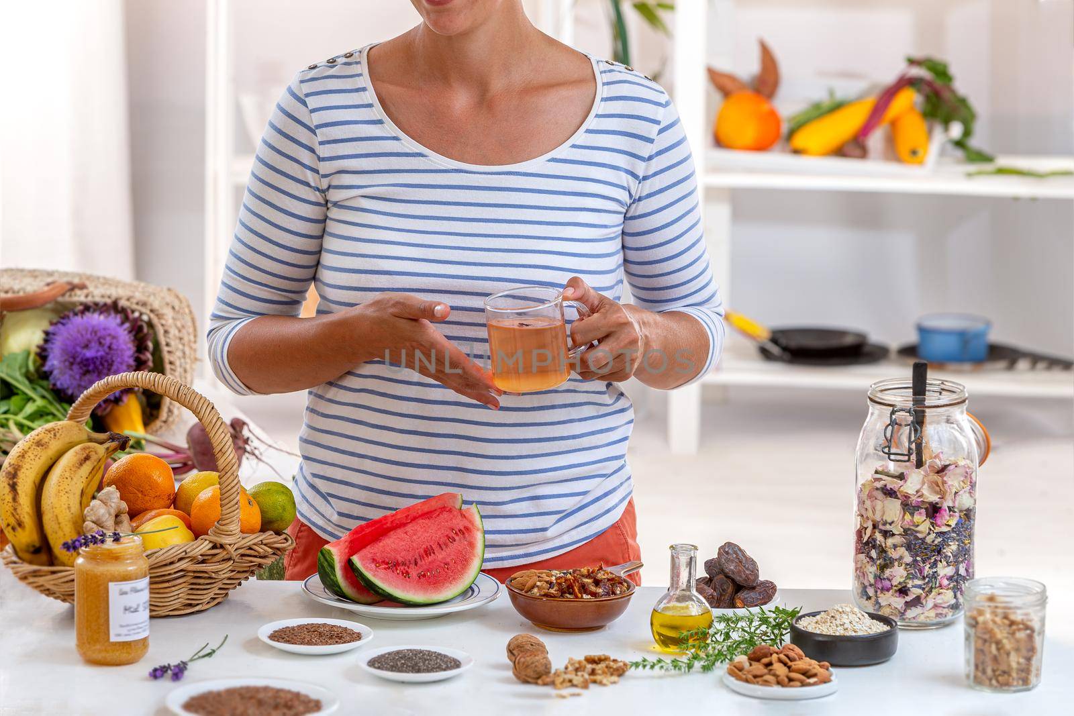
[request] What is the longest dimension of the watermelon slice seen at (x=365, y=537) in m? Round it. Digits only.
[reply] 0.2
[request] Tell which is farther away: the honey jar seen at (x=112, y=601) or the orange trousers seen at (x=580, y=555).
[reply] orange trousers
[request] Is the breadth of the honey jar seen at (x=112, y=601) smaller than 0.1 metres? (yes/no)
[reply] Yes
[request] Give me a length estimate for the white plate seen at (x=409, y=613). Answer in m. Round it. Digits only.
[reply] 0.2
